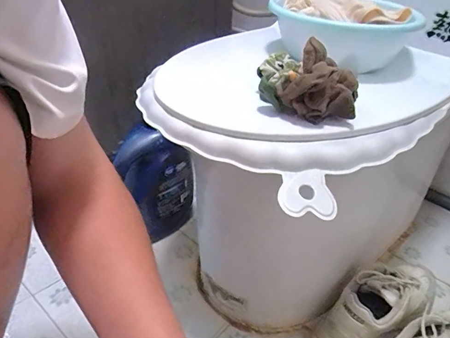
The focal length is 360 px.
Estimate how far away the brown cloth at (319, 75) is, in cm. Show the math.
Edges: (289, 76), (355, 111)
Actual size: about 7.8 cm
Apparent size = sqrt((355 - 289)^2 + (111 - 76)^2) = 75 px
Depth = focal length * actual size / apparent size = 360 * 7.8 / 75 = 37.4 cm
